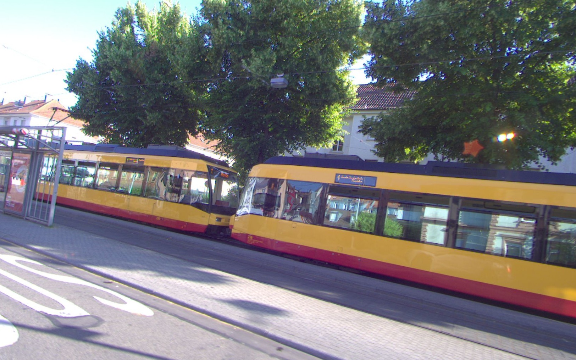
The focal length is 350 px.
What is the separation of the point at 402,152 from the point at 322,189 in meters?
5.24

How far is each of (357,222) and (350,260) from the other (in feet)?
3.63

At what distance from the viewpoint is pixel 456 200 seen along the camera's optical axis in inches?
348

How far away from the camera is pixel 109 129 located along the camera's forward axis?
24.8m

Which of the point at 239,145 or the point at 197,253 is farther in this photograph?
the point at 239,145

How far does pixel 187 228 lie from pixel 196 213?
62 centimetres

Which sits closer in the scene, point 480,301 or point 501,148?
point 480,301

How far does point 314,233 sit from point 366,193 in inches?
112

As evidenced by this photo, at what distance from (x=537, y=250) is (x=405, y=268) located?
2866mm

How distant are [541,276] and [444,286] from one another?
6.46ft

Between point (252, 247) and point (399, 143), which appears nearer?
point (252, 247)

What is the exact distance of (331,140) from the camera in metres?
20.2

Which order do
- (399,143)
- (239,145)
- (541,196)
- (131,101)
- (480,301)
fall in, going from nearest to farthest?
(541,196), (480,301), (399,143), (239,145), (131,101)

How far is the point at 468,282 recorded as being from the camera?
842 centimetres

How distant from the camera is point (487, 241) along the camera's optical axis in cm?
838

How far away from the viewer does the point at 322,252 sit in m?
10.3

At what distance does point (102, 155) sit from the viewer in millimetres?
16362

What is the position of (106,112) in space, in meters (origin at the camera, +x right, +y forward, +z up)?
(-13.02, 25.05, 4.62)

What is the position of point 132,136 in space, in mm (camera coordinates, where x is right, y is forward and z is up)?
(-10518, 23603, 2829)

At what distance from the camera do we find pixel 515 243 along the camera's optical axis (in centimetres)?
811

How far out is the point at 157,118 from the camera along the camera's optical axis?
20.8 meters

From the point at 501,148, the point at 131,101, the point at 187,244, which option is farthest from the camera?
the point at 131,101

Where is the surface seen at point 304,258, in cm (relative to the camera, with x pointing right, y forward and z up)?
(51, 1091, -237)
